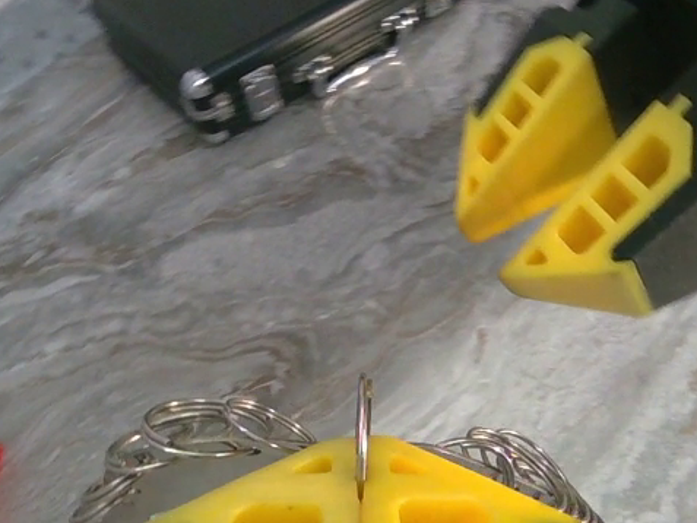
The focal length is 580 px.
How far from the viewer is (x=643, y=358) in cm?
32.3

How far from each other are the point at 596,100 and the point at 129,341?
0.308 metres

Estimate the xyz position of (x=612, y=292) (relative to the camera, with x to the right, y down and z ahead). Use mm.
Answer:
(68, 8, 147)

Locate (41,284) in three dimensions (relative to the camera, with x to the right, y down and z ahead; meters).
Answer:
(-0.216, 0.016, 0.401)

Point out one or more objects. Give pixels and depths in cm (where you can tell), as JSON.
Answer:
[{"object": "box", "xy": [282, 6], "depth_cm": 45.8}, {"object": "table", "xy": [167, 240], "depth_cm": 41.3}, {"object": "keyring", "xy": [360, 415]}]

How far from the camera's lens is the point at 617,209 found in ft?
0.484

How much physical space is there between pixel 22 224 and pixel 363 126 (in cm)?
27.7

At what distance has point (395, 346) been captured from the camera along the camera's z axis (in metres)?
0.344

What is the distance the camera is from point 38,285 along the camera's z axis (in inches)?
15.79

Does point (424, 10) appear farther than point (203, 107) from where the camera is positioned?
Yes

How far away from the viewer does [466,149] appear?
0.182 meters

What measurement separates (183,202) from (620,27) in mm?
345

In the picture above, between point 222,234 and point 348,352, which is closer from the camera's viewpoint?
point 348,352

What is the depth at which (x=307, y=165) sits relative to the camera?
445 mm

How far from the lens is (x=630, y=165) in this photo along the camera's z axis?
0.141m

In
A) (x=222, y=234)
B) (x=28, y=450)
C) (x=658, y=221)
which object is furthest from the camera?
(x=222, y=234)

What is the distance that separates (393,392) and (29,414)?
0.218m

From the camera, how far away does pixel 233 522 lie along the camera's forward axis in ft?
0.223
